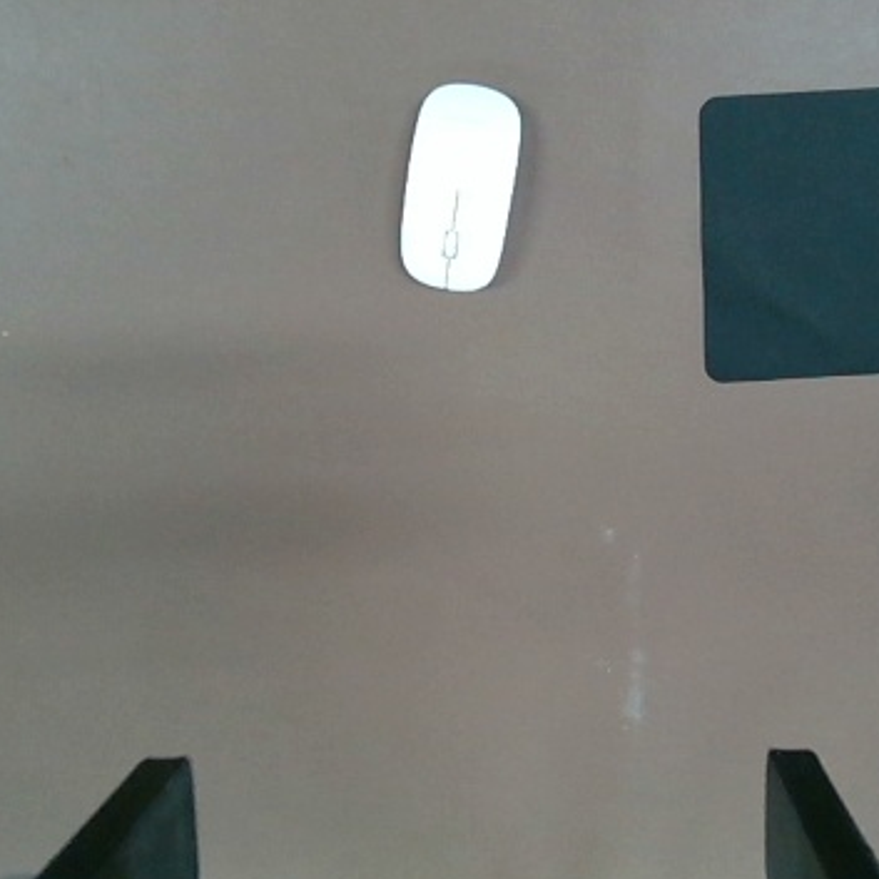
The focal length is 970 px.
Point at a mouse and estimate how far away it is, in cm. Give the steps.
Position in the image: (469, 123)
Edge pixels: (442, 290), (476, 86)
Apparent size = sqrt((476 - 442)^2 + (290 - 86)^2) = 207 px
True size ≈ 11.2 cm
Depth = focal length * true size / apparent size = 970 * 11.2 / 207 = 52.5 cm
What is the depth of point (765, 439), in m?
0.581
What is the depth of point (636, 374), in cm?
57.0
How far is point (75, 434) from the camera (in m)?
0.575
